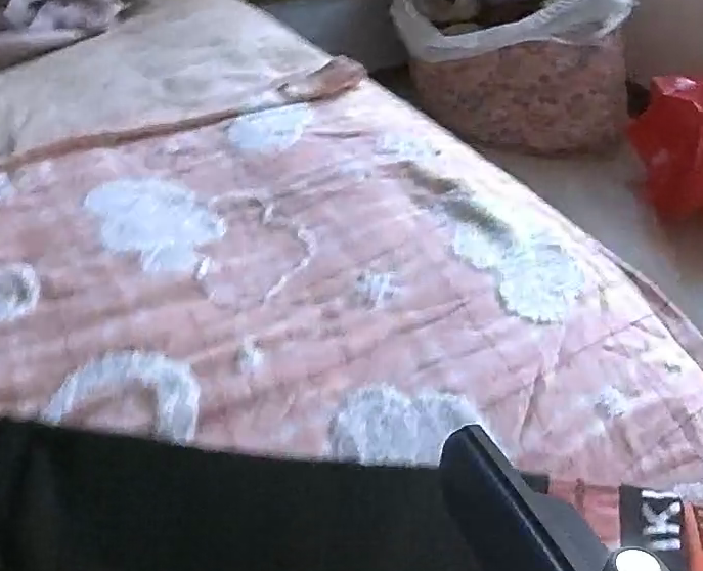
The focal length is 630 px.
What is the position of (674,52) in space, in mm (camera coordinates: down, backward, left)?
(-525, -1299, -815)

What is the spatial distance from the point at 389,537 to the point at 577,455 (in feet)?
0.362

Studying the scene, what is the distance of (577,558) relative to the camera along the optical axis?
0.256 ft

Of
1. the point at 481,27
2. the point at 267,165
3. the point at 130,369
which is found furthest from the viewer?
the point at 481,27

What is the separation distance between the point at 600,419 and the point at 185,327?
0.247 meters

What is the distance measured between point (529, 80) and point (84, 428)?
120.7cm

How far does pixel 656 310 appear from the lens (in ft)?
1.254

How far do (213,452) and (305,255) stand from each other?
167mm

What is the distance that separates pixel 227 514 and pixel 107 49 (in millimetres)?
690

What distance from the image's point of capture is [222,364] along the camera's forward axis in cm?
34.6

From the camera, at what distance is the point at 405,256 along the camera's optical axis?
0.421m

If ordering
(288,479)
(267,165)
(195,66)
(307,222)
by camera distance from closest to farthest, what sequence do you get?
(288,479)
(307,222)
(267,165)
(195,66)

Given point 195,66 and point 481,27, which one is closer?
point 195,66

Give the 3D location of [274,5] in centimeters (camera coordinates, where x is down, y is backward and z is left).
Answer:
(-66.4, -138.5, 15.8)

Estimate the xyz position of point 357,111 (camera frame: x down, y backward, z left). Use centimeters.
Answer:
(-16.5, -58.6, -1.0)

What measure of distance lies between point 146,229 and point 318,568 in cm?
29.0

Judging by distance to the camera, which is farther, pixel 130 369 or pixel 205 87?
pixel 205 87

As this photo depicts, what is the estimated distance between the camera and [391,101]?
624 mm

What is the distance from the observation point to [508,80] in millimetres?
1276

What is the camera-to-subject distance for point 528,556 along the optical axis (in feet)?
0.278

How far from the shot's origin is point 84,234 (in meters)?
0.441

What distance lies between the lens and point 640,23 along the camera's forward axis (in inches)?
52.69

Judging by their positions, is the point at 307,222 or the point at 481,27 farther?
the point at 481,27
